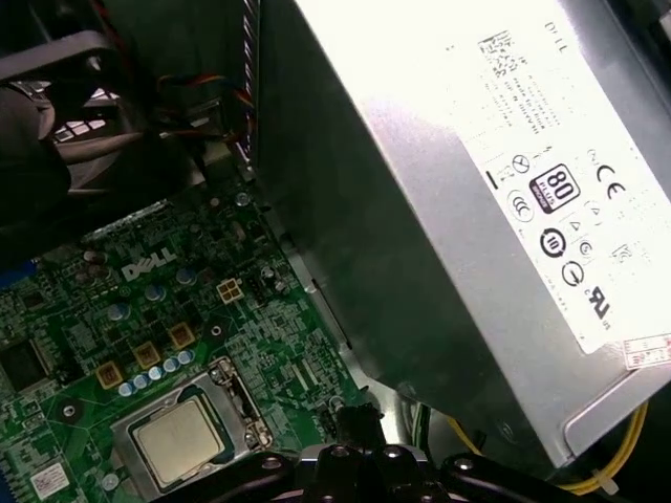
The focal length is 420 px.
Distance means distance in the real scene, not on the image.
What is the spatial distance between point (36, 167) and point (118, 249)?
0.353 feet

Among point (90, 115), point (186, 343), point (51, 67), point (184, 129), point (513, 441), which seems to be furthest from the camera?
point (186, 343)

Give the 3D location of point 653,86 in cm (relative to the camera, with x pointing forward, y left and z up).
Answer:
(10.6, -8.2, 4.4)

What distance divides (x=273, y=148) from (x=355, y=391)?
13.3 centimetres

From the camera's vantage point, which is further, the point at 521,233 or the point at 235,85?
the point at 235,85

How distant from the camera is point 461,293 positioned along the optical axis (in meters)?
0.088

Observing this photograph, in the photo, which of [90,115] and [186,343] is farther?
[186,343]

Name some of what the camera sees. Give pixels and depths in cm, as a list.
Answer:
- cpu (179, 443): 19.6 cm
- power supply (440, 210): 9.0 cm

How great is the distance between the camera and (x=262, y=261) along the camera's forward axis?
0.223 m

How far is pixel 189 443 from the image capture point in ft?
0.647

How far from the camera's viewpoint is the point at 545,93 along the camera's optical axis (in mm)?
100

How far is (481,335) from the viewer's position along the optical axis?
88mm

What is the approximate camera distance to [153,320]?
0.681ft

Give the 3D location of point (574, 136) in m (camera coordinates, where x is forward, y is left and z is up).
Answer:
(0.099, -0.058, 0.029)

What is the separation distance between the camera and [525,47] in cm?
10.0

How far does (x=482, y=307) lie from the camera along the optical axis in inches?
3.48

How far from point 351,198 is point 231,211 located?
123mm

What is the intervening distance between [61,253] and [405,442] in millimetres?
205
